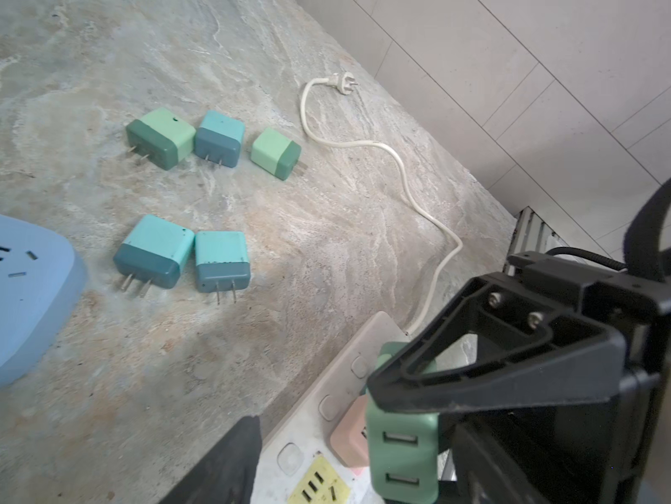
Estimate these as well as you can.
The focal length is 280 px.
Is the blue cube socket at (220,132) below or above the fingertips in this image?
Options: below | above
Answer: above
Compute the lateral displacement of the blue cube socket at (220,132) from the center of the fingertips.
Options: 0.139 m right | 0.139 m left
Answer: 0.139 m left
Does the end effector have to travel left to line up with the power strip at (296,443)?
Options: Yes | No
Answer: Yes
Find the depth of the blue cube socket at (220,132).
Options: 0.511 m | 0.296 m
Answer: 0.296 m
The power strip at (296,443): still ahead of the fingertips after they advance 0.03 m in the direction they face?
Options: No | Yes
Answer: Yes
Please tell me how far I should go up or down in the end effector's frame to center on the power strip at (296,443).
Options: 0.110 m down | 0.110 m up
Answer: 0.110 m down
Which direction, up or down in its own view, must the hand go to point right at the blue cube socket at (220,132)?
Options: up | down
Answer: up
